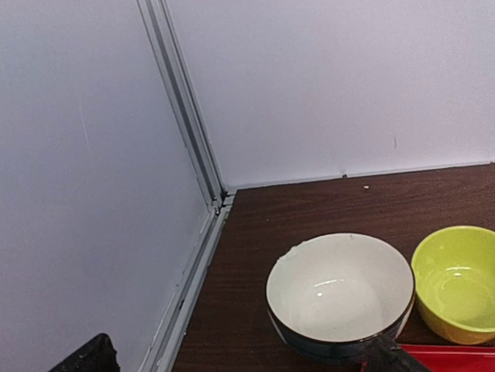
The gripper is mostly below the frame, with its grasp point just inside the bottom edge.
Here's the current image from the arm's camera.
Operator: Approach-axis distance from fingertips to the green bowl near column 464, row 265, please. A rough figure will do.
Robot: The green bowl near column 464, row 265: 12 cm.
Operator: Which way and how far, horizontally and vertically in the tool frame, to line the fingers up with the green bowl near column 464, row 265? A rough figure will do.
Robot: Shift 21 cm right and 6 cm down.
